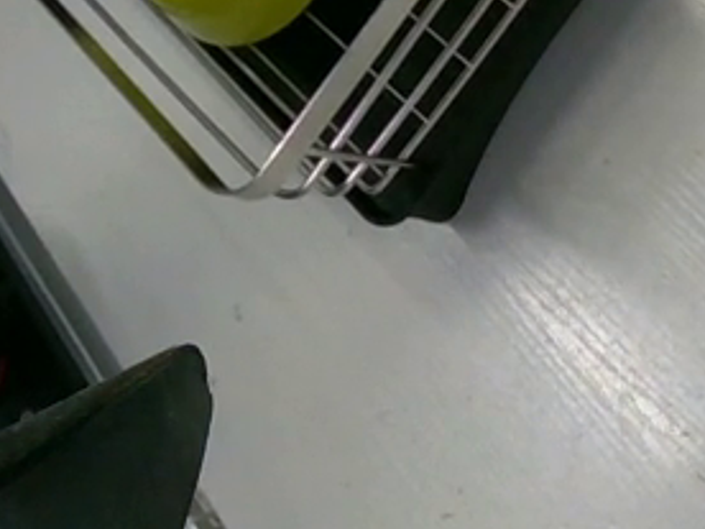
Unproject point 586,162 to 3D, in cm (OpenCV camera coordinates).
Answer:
(10.5, -4.6, 44.2)

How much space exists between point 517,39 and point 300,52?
0.412ft

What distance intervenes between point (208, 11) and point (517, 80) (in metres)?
0.14

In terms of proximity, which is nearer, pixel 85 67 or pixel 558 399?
pixel 558 399

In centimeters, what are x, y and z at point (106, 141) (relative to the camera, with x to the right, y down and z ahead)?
(-14.6, -7.4, 63.8)

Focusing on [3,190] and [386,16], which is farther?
[3,190]

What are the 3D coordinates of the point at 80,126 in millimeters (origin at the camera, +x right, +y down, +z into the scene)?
(-165, -85, 654)

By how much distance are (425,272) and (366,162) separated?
0.327 feet

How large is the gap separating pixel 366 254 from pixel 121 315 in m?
0.18

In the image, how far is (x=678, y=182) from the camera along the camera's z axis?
16.33 inches

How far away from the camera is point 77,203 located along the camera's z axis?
2.133 ft

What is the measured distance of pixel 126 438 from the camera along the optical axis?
12.7 centimetres

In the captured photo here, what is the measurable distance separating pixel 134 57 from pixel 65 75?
6.5 centimetres

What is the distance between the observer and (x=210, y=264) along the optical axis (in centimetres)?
57.7

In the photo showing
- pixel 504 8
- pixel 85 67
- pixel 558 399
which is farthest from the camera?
pixel 85 67

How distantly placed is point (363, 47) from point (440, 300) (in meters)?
0.17

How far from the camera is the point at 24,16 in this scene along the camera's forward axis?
69.6 centimetres

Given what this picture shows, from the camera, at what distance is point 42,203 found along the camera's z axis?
67.1cm

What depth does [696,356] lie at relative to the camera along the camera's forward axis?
40.4 centimetres

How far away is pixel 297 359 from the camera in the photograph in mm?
534

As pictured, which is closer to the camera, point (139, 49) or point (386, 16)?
point (386, 16)

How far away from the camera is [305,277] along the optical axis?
535mm

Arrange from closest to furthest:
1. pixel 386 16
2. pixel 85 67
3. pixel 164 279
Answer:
pixel 386 16, pixel 164 279, pixel 85 67
